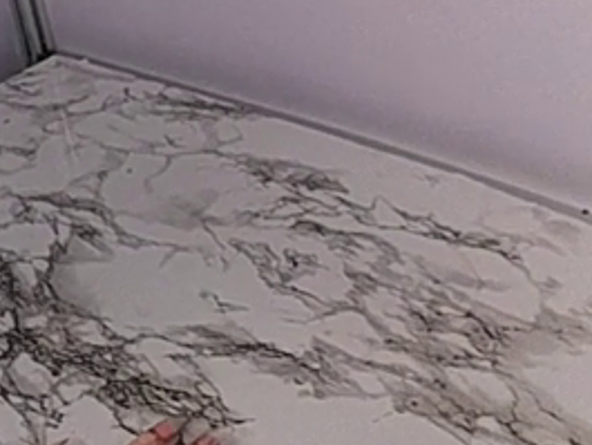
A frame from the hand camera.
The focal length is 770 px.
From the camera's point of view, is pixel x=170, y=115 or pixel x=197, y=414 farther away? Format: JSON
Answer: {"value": "pixel x=170, y=115"}
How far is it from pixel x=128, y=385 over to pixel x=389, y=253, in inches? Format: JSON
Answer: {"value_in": 7.8}
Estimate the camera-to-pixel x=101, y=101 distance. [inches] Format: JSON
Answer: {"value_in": 29.0}
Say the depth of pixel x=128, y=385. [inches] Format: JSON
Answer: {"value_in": 17.1}
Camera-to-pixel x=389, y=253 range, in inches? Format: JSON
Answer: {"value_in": 20.6}
